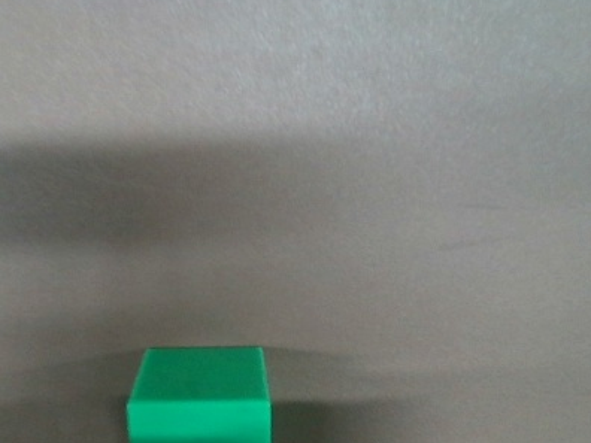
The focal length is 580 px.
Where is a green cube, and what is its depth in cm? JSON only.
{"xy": [200, 406], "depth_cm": 13.7}
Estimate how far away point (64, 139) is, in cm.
15.5
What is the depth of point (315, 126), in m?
0.15
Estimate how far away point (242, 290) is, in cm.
16.3
